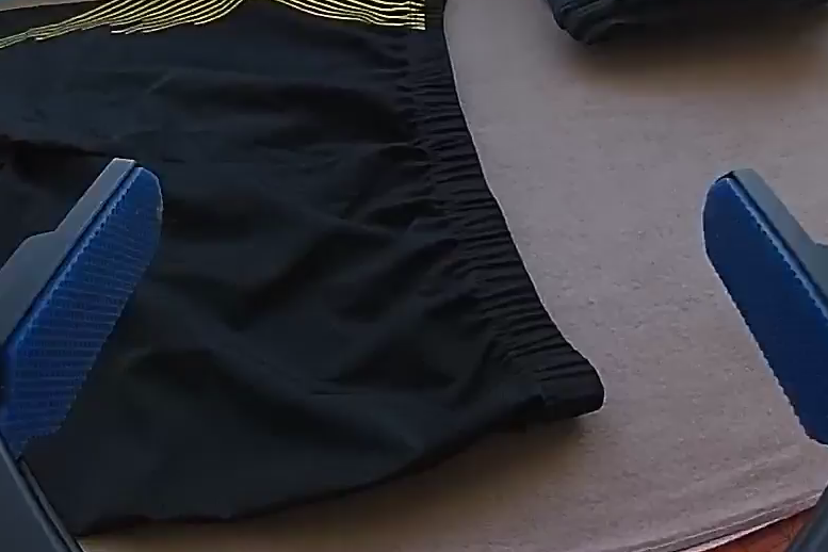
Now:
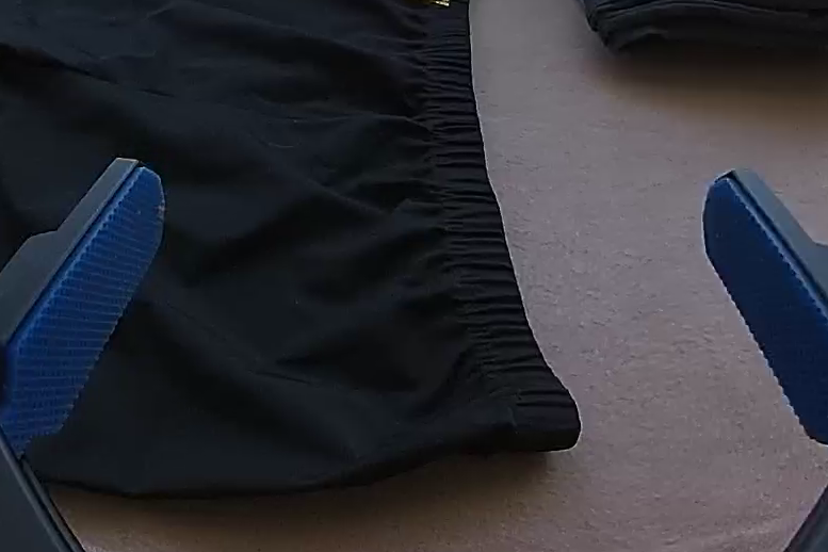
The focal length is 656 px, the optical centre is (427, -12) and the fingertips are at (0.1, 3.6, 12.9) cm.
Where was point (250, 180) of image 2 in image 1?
[272, 225]
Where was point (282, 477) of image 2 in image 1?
[351, 478]
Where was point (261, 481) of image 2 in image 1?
[333, 484]
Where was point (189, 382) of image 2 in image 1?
[254, 411]
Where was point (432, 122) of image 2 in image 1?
[426, 142]
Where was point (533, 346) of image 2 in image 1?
[551, 327]
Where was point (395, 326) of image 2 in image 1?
[424, 332]
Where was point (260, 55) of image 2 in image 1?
[258, 108]
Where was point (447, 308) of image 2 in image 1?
[468, 308]
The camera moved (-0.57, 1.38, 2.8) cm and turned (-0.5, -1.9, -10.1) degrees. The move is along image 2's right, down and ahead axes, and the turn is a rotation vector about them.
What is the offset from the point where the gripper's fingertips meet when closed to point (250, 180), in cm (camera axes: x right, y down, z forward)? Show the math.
In image 1: (272, 225)
Lens distortion: too large to triangulate
Estimated depth ≈ 26.5 cm
Right of the camera ≈ -7.5 cm
Down from the camera ≈ 8.2 cm
From the fingertips = (right, down, depth) − fingertips = (-7.5, 8.2, 26.5) − (0.1, 3.6, 12.9) = (-7.6, 4.6, 13.6) cm
Between the fingers? no
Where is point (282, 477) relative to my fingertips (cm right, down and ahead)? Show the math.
In image 1: (351, 478)
Lens distortion: too large to triangulate
Estimated depth ≈ 15.0 cm
Right of the camera ≈ -4.3 cm
Down from the camera ≈ 14.4 cm
From the fingertips = (right, down, depth) − fingertips = (-4.3, 14.4, 15.0) − (0.1, 3.6, 12.9) = (-4.4, 10.8, 2.1) cm
Between the fingers? no
